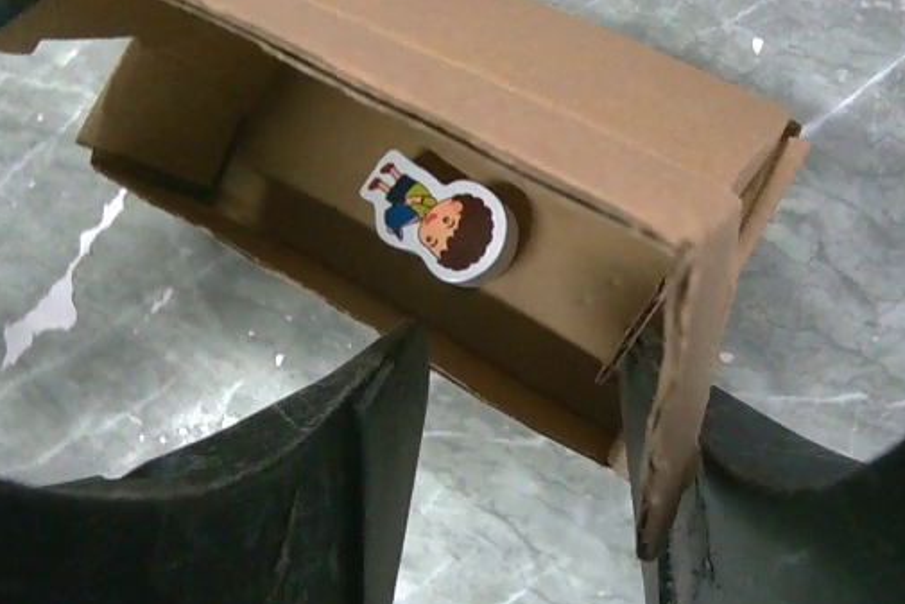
To grasp the small cartoon sticker seen at (456, 224), the gripper must open about 2.7 cm.
Measured point to point, the small cartoon sticker seen at (456, 224) and the box seen at (241, 144) are 9.2 cm apart.
Taking its longest dimension, the small cartoon sticker seen at (456, 224) measures about 5.2 cm.
